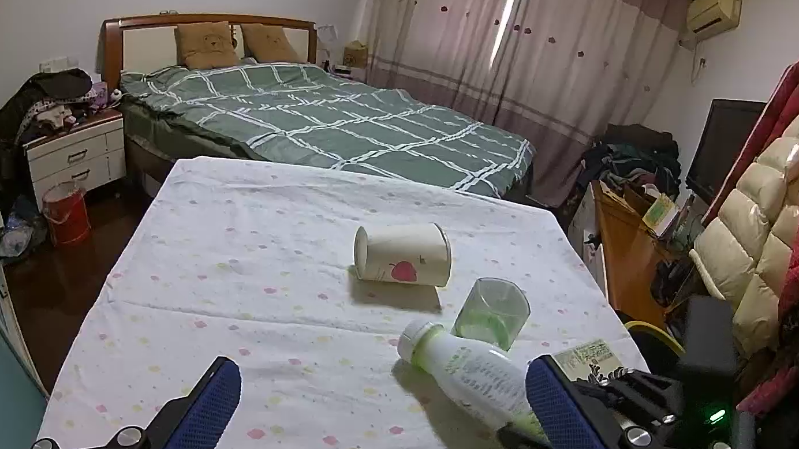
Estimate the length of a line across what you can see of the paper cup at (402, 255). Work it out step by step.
Physical size ≈ 5.7 cm
Edges: (402, 225), (402, 283)
Size in the image = 283 − 225 = 58 px
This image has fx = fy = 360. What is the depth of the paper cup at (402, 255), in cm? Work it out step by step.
Depth = focal length × physical size ÷ size in the image = 360 × 5.7 ÷ 58 = 35.4 cm
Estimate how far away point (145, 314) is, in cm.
25.9
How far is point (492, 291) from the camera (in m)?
0.282
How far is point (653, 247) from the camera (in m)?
1.272
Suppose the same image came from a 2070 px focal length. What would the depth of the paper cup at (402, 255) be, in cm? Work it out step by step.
Depth = focal length × physical size ÷ size in the image = 2070 × 5.7 ÷ 58 = 203.4 cm
